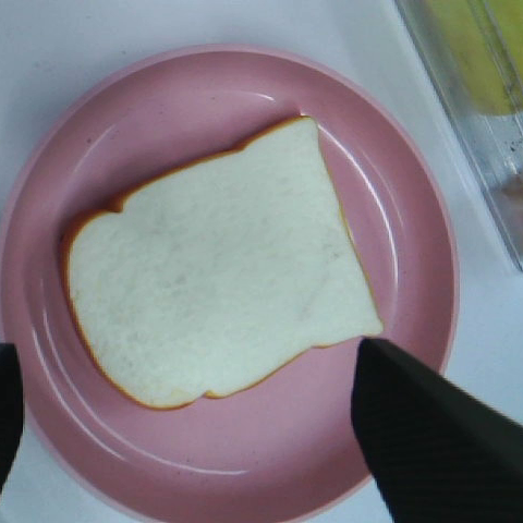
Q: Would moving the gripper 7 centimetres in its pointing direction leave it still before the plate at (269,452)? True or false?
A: True.
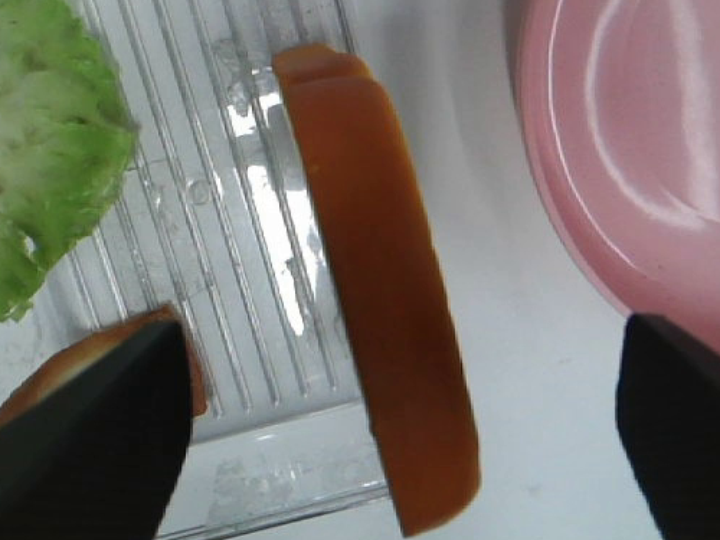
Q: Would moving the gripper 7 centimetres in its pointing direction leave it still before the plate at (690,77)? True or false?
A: True.
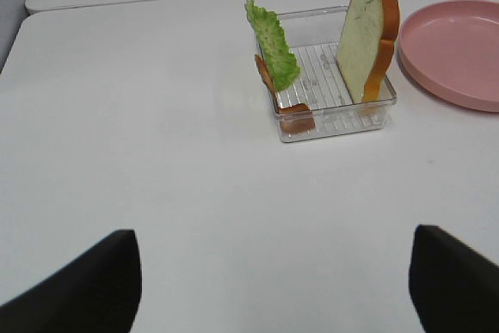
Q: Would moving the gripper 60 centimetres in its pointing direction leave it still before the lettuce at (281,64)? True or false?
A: False.
